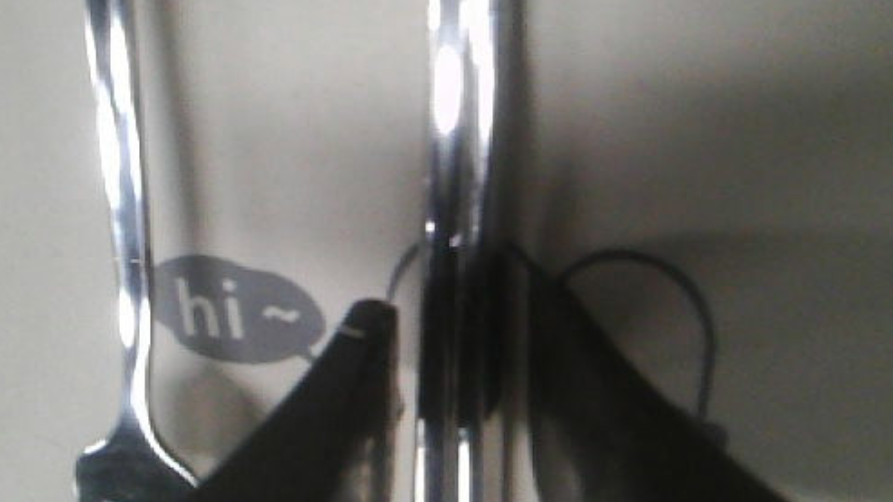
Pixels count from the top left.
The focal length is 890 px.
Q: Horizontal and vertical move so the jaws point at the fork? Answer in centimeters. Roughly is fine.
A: 5 to the left, 3 down
